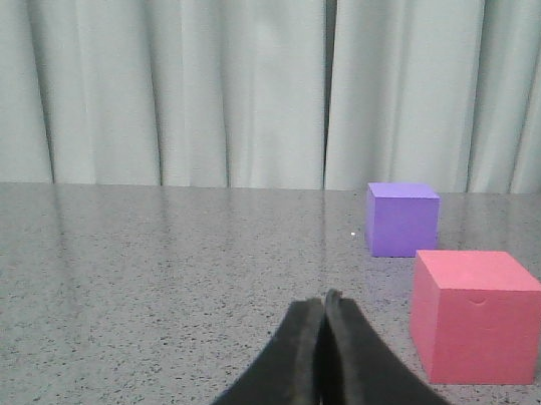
Query: After exchanging the positions of the purple cube at (401,219) and the pink-red cube at (476,315), would the camera see the pink-red cube at (476,315) as the more distant of the two?
A) yes B) no
Result: A) yes
Query: If this photo were flipped left-to-right, on which side would the pink-red cube at (476,315) appear, right or left?
A) right B) left
Result: B) left
Query: A gripper starting at the camera moves straight at a fixed speed. Which of the pink-red cube at (476,315) or the purple cube at (401,219) takes less time to reach?
A) the pink-red cube B) the purple cube
Result: A) the pink-red cube
